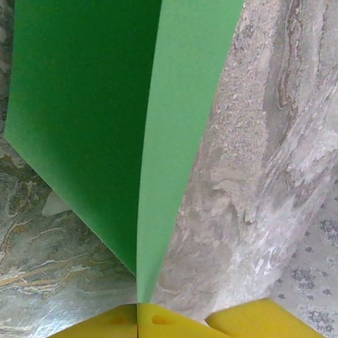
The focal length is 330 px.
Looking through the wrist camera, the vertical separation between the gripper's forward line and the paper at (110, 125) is 2.2 inches up.
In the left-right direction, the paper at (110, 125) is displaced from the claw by 0.2 inches to the left.
